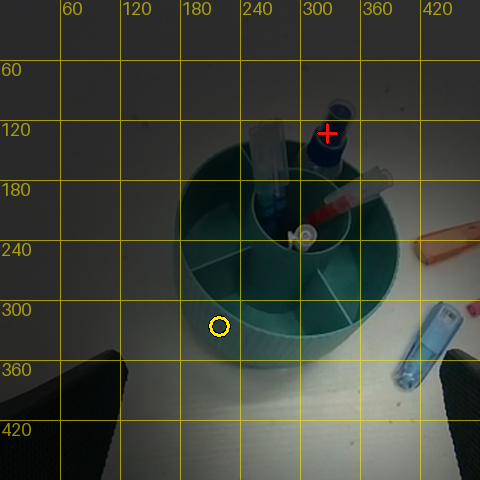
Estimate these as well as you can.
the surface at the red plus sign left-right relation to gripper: right
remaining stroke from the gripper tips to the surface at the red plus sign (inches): 8.1
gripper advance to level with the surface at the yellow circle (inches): 5.0
